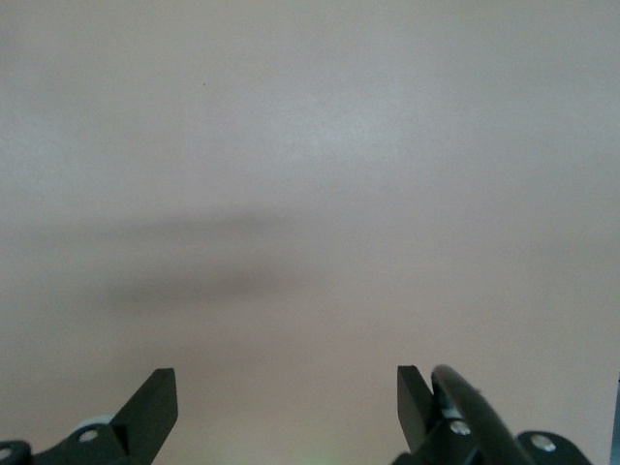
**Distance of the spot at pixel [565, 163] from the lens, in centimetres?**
61.8

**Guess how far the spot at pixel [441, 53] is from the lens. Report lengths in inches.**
22.5

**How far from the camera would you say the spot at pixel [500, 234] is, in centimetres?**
63.3

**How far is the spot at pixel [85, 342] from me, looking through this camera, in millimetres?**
609

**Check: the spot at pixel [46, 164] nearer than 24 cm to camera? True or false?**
False.

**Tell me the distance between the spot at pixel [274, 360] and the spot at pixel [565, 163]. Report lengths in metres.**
0.591

